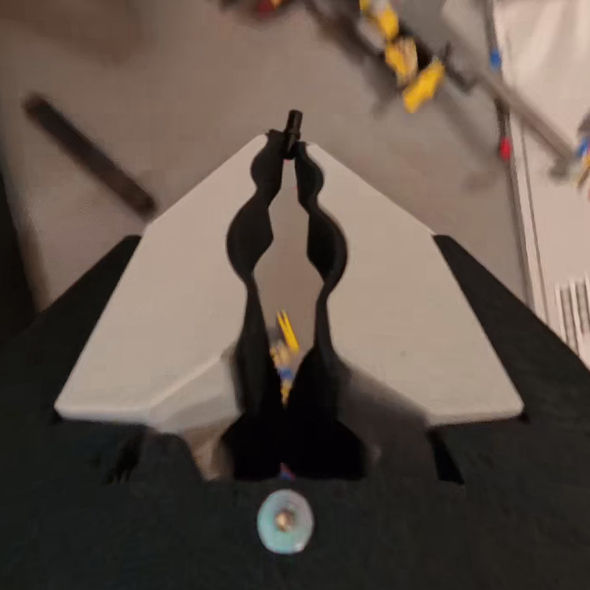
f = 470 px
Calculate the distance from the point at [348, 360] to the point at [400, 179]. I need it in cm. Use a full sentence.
The direct distance between the point at [348, 360] and the point at [400, 179] works out to 19.1 cm.
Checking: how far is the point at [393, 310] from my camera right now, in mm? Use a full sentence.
Relative to the camera, the point at [393, 310] sits at a depth of 81 mm.
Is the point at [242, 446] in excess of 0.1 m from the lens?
Yes
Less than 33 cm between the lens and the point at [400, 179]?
Yes
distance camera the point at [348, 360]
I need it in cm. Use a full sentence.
In this image, the depth of the point at [348, 360] is roughly 7.4 cm.
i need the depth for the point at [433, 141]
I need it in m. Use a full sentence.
From the lens, the point at [433, 141] is about 0.241 m away.
